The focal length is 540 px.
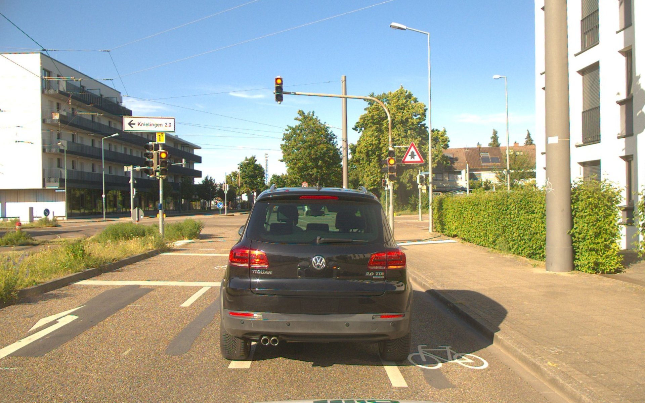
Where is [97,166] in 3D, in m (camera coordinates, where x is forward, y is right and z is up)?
(68.18, -28.91, 3.81)

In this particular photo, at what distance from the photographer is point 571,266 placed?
1068 cm

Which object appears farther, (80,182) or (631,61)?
(80,182)

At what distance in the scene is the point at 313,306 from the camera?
458 cm

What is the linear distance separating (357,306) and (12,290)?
582 cm

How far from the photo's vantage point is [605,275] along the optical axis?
987 centimetres

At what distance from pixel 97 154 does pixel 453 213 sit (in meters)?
58.9

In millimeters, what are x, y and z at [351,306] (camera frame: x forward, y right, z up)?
(4808, 210, -918)

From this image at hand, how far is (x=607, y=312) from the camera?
22.6 feet

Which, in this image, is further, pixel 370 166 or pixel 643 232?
pixel 370 166

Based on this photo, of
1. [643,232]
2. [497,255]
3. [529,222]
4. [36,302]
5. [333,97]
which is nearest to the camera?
[36,302]

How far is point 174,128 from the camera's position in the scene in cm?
1933

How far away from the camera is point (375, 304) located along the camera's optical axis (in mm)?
4648

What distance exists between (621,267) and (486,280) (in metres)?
3.05

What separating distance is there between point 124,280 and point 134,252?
13.2 ft

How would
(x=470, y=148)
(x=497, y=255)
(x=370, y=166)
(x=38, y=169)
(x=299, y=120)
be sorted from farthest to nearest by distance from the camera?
(x=470, y=148) → (x=299, y=120) → (x=38, y=169) → (x=370, y=166) → (x=497, y=255)

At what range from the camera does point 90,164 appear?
6633 centimetres

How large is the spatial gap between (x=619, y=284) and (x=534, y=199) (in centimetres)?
402

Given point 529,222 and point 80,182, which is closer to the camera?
point 529,222

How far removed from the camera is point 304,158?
67.1 meters

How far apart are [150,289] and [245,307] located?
5.29m

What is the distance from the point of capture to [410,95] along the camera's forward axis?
171 feet

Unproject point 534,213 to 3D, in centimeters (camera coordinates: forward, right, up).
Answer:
(1285, 491, -34)
